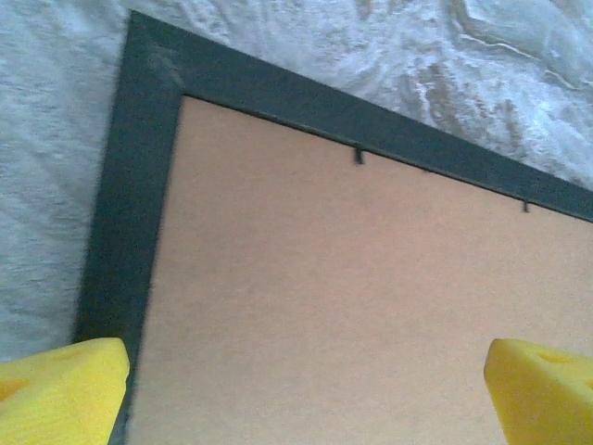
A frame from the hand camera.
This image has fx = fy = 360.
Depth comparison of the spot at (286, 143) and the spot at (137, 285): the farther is the spot at (286, 143).
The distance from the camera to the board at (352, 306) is 16.1 cm.
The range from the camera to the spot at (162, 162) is 12.3 cm.
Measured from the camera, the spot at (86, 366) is 7.8 cm away.
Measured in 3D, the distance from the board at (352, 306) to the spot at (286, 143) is 7.6 cm.
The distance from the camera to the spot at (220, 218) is 13.5 cm.
